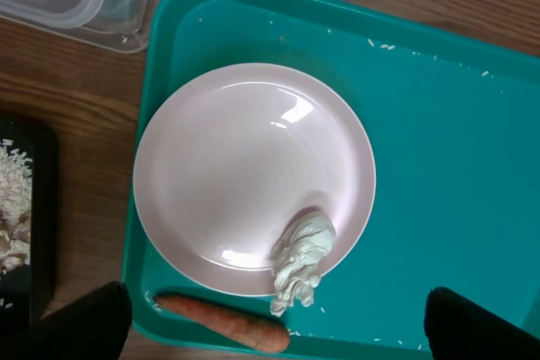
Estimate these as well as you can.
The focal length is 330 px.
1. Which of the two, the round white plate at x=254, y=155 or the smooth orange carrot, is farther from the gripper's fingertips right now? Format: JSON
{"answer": "smooth orange carrot"}
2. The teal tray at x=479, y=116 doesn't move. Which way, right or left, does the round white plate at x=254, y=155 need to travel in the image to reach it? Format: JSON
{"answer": "right"}
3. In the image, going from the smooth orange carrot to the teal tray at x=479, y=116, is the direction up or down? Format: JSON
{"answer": "up"}
